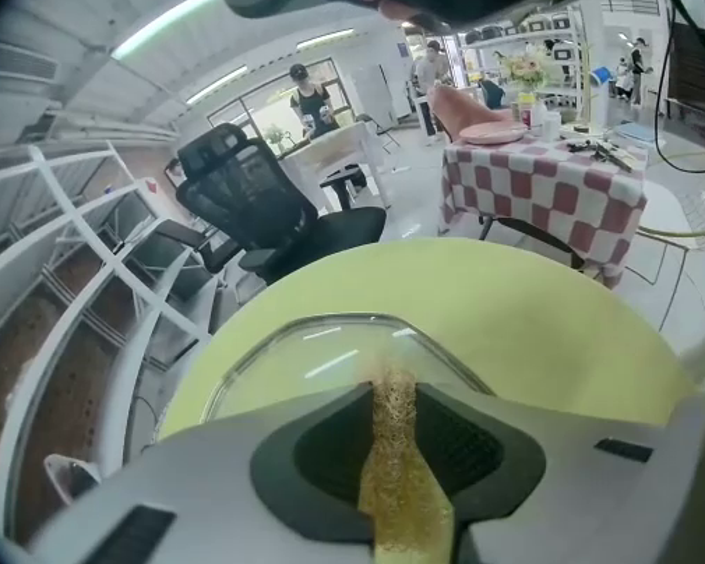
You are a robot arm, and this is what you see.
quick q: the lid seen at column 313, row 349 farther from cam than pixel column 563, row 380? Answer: Yes.
